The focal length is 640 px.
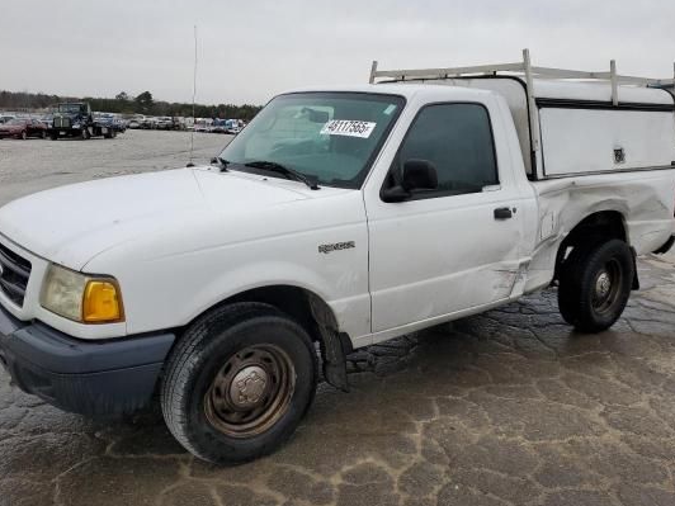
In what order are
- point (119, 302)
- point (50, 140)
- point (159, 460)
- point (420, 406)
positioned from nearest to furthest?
1. point (119, 302)
2. point (159, 460)
3. point (420, 406)
4. point (50, 140)

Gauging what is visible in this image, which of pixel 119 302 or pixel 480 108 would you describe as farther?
pixel 480 108

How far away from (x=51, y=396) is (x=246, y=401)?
0.90 metres

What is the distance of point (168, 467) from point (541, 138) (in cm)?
312

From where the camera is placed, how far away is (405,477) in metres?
3.16

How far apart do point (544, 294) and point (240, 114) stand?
69.0 meters

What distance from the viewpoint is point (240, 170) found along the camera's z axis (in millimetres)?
3970

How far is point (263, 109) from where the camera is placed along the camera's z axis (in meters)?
4.58

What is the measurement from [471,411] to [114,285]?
2273 mm

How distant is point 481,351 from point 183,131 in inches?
2469

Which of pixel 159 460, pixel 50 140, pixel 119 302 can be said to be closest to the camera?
pixel 119 302

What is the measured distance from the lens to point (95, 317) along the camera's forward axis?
8.76 ft

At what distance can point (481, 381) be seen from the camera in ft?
14.2

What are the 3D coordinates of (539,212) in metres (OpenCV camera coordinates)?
(1.36, -0.27, 4.31)

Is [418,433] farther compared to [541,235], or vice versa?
[541,235]

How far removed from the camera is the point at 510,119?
13.9ft

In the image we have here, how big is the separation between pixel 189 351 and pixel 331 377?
916 mm

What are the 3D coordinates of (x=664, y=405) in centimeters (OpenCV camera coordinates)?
(206, 96, 406)

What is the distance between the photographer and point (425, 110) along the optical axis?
148 inches

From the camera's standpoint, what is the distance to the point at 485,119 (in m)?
4.12

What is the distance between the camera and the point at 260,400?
10.6ft

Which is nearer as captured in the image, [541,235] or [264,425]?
[264,425]

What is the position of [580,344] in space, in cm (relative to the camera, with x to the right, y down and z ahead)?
(192, 72, 508)
